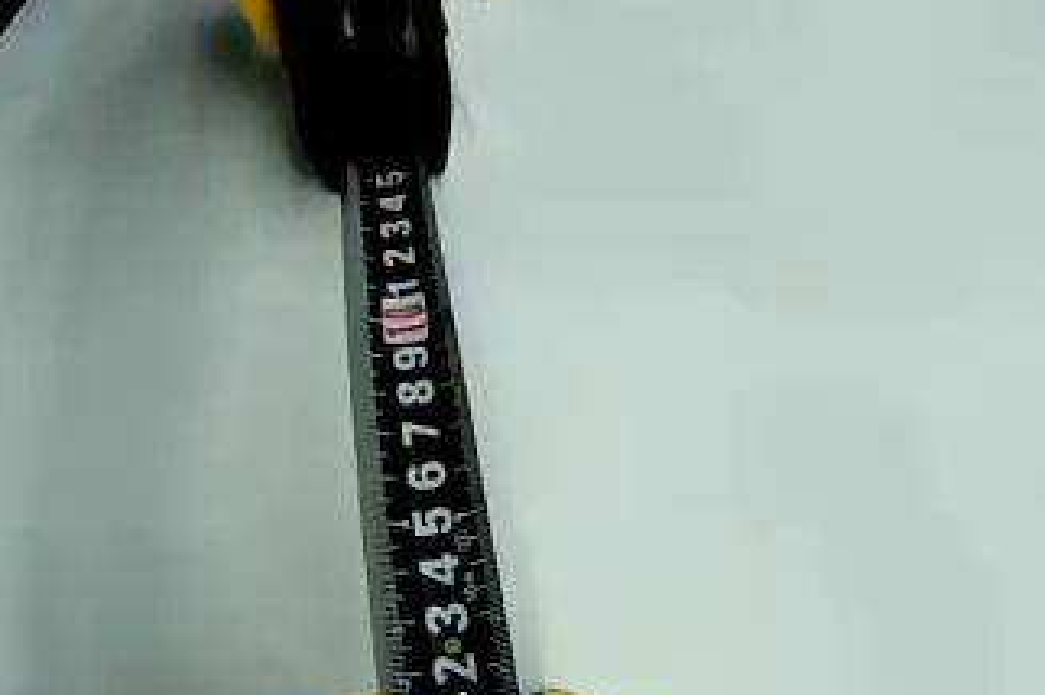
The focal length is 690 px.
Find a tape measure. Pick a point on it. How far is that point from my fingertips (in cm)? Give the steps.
Where the fingertips would meet: pixel (492, 673), depth ≈ 12.5 cm
Tape measure: pixel (452, 683), depth ≈ 11.5 cm
Ahead = object depth - fingertip depth = 11.5 - 12.5 = -1.0 cm
Right of the fingertips ≈ -0.7 cm
Down from the fingertips ≈ -0.3 cm
Straight-line distance = sqrt(ahead^2 + right^2 + down^2) = sqrt((-1.0)^2 + (-0.7)^2 + (-0.3)^2) = 1.3 cm
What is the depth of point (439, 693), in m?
0.114
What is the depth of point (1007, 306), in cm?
16.7
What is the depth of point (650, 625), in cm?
13.3
